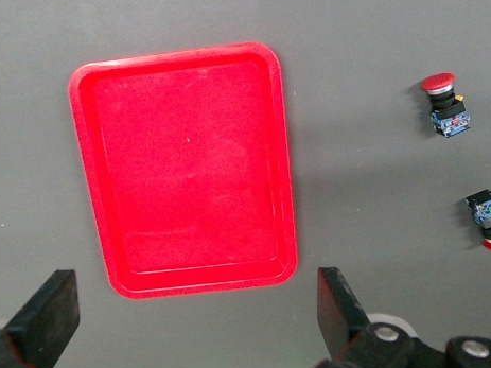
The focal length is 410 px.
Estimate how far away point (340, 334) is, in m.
0.12
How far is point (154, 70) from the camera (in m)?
0.52
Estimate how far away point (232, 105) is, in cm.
53.7
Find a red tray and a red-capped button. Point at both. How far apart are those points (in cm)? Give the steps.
Red tray: pixel (182, 138), depth ≈ 54.8 cm
Red-capped button: pixel (437, 82), depth ≈ 51.3 cm
Difference across the image ≈ 33.0 cm
Depth difference = 54.8 - 51.3 = 3.5 cm
Straight-line distance = √(difference across the image² + depth difference²) = √(33.0² + 3.5²) = 33.2 cm
